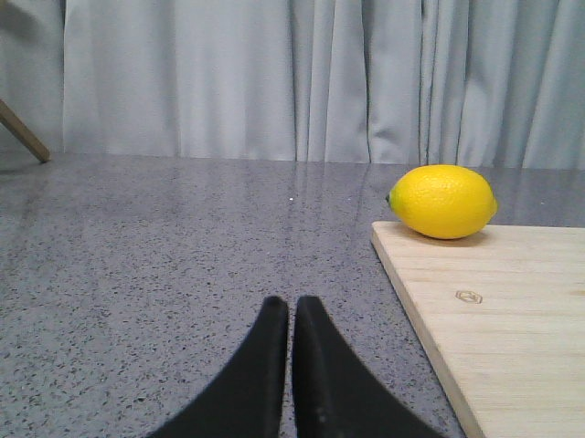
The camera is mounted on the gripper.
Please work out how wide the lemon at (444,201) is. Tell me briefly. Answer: To fit around the lemon at (444,201), the fingers should spread 89 millimeters.
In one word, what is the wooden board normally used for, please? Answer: Cutting
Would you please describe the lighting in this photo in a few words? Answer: Soft, even lighting
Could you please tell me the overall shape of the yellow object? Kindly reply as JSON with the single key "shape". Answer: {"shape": "oval"}
